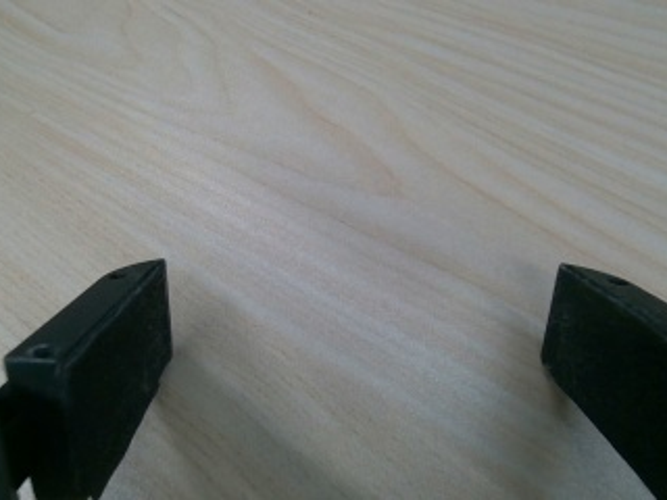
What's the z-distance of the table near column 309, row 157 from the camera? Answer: 12.9 centimeters
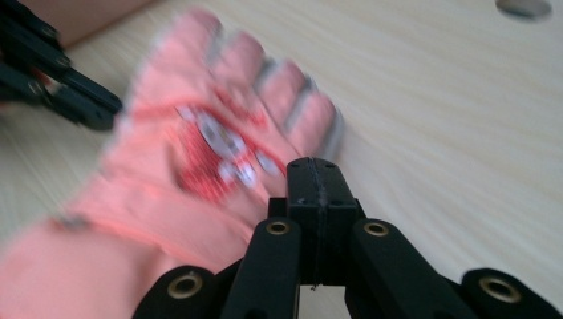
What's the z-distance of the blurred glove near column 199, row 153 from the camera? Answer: 16.2 centimeters
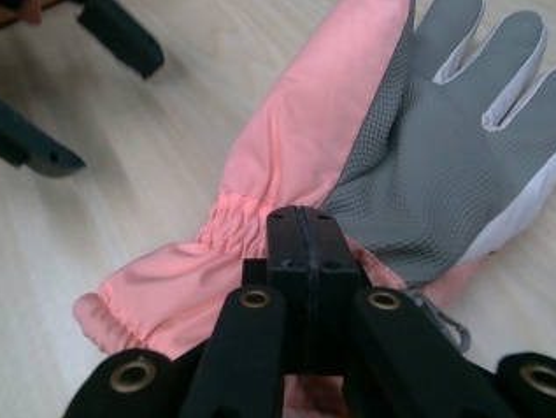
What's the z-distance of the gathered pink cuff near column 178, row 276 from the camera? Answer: 11.5 centimeters
